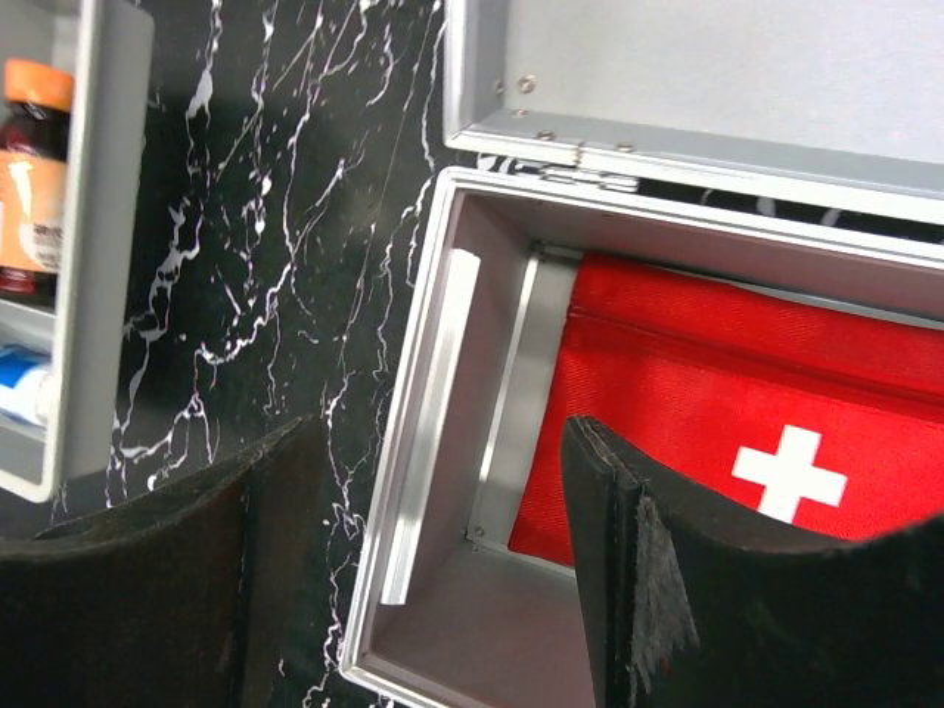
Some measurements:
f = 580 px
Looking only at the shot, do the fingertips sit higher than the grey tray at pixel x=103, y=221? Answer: No
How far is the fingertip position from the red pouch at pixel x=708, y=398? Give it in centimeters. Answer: 12.2 centimetres
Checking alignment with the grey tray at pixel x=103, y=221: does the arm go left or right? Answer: Left
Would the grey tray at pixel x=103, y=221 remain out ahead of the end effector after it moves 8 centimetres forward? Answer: Yes
